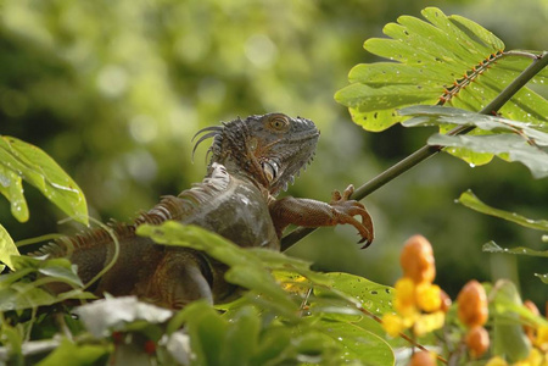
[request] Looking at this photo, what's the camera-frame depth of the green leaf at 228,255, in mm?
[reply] The green leaf at 228,255 sits about 949 millimeters away.
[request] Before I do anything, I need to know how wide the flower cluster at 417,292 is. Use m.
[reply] roughly 0.032 meters
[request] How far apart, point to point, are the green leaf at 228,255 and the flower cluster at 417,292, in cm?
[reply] roughly 12.6 centimeters
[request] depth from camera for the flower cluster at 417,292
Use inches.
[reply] Approximately 35.5 inches.
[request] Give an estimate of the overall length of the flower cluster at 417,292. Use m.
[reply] 0.059 meters or so.
